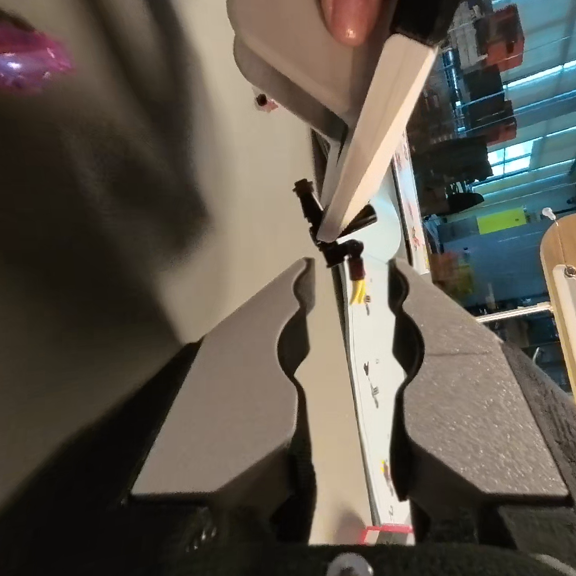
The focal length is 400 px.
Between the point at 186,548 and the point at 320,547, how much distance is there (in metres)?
0.020

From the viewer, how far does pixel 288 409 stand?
3.08 inches

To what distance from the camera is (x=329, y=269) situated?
0.241 metres

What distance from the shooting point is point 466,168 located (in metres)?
3.700

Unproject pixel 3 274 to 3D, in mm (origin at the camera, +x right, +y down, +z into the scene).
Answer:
(-54, -2, 91)

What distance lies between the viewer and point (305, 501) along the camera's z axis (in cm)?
16.4

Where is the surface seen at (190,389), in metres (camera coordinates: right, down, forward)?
(-0.018, 0.021, 0.087)

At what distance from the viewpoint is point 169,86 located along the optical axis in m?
0.148

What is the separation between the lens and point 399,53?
0.361 feet

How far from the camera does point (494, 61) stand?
3.542 meters

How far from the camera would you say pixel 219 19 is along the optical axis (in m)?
0.187

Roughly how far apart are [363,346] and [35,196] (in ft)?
0.666

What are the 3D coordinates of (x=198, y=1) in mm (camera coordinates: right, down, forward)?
(-33, -115, 175)

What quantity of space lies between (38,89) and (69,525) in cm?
9.4

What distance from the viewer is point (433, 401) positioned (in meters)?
0.075
